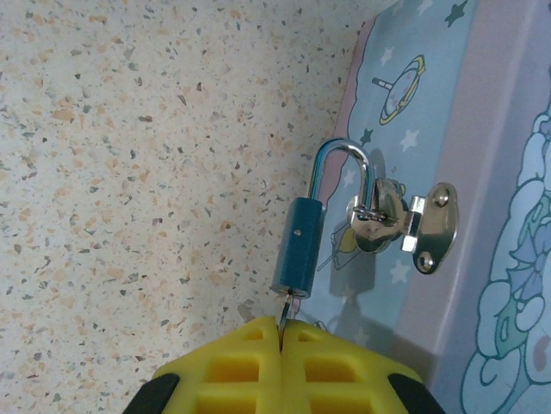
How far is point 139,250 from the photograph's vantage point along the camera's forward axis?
11.8cm

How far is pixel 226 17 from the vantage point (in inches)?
4.73

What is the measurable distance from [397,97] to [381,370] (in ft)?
0.258

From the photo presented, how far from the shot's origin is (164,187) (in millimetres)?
119

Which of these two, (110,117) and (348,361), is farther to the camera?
(110,117)

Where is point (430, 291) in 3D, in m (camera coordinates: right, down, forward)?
(0.036, 0.019, 0.078)

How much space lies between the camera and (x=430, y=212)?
0.081 meters

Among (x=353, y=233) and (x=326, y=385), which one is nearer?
(x=326, y=385)

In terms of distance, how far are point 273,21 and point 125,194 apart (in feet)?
0.274

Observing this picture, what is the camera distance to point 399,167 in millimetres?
96

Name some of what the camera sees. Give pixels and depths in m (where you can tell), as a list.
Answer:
- bright steel shackle (343,144): 0.099 m
- shiny metal hasp (413,224): 0.083 m
- thin silvery-grey metal key (284,314)
- pale blue rectangular cartoon tin (430,129): 0.088 m

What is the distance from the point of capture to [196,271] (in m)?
0.127

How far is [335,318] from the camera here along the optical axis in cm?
10.7

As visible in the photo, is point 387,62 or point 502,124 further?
point 387,62

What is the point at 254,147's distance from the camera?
130 millimetres

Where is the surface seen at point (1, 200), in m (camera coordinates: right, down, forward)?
(-0.084, -0.003, 0.102)

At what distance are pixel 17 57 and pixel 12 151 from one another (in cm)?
2.8

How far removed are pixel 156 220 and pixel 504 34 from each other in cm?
11.2
